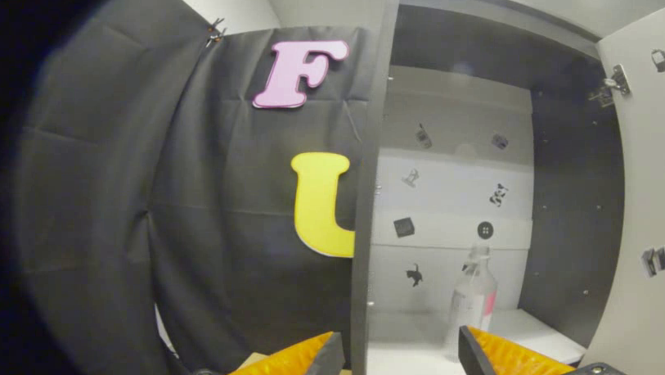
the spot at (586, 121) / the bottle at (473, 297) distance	41.7 centimeters
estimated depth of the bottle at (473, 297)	27.8 centimeters
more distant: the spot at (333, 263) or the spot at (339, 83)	The spot at (339, 83)
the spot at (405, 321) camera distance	45.2 centimeters
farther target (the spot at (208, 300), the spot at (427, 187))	The spot at (208, 300)
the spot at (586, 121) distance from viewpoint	29.3 centimeters
